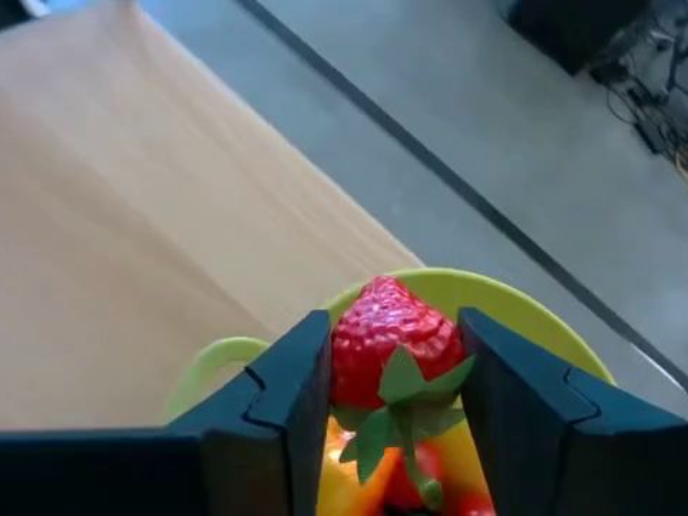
Could you estimate how far point (x=7, y=164) is from the camera?

20.9 centimetres

Where along the depth axis is the lime-green bowl seen at (x=541, y=318), counting from the camera?

18.0 centimetres

Measure how far the lime-green bowl seen at (x=541, y=318) and point (x=235, y=410) are from each other.

14.8 centimetres

Which of point (x=235, y=410) or point (x=652, y=217) is the shorter distance from the camera?

Point (x=235, y=410)

What distance is point (x=443, y=297) from the camera at?

17.9 centimetres

